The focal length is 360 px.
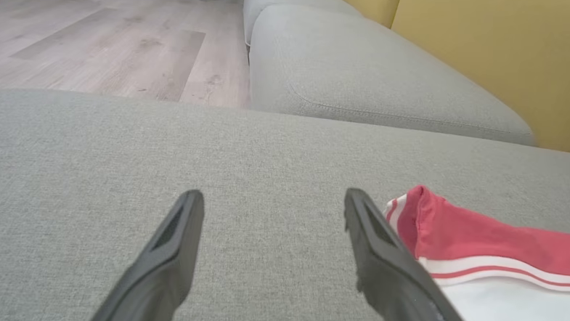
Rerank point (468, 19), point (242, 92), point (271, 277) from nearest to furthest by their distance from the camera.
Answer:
point (271, 277), point (468, 19), point (242, 92)

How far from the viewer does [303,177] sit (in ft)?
1.079

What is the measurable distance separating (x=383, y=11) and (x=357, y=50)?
94.2cm

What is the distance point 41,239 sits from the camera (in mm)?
221

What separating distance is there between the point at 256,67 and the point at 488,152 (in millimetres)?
809

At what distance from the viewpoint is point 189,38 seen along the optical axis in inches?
83.48

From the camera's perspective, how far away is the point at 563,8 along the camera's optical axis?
2.589 feet

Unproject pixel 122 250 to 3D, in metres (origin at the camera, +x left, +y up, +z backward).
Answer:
(0.106, -0.059, -0.225)

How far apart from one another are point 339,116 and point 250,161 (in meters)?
0.355

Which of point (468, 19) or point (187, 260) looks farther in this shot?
point (468, 19)

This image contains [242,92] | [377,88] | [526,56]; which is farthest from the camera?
[242,92]

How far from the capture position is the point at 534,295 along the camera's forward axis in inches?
9.21

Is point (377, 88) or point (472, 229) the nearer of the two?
point (472, 229)

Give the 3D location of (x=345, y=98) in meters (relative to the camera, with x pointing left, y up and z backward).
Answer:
(-0.112, 0.116, -0.672)

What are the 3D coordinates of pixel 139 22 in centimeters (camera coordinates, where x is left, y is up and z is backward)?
(92.9, 88.7, -224.3)

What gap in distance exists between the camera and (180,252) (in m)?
0.079

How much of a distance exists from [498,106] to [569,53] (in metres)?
0.174

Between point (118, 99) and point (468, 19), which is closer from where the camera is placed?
point (118, 99)

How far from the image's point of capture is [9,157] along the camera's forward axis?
0.942 feet

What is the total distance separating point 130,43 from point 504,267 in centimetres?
199.0

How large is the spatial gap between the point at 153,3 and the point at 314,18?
2147 millimetres

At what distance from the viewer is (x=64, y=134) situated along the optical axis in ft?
1.090

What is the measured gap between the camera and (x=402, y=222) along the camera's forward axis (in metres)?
0.255
